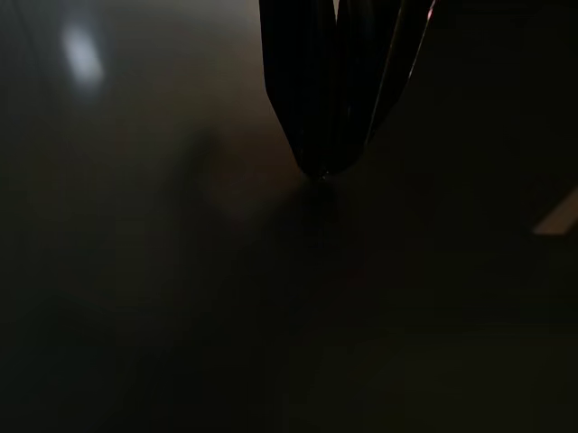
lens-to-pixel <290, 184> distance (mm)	94
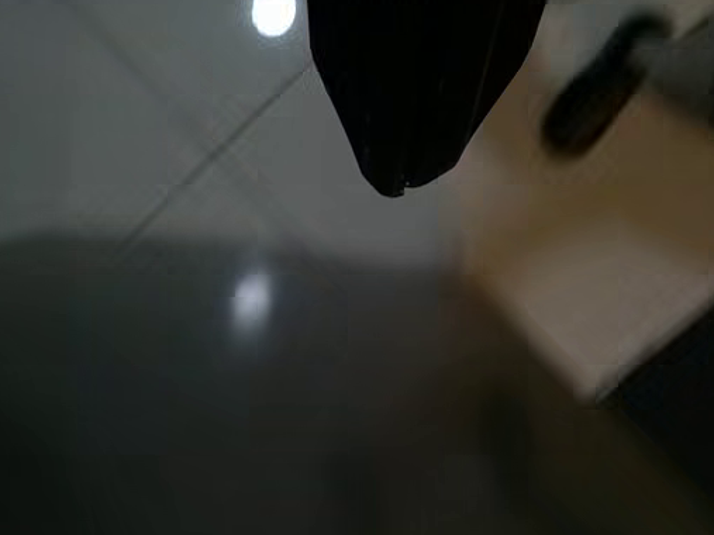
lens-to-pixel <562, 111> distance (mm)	645
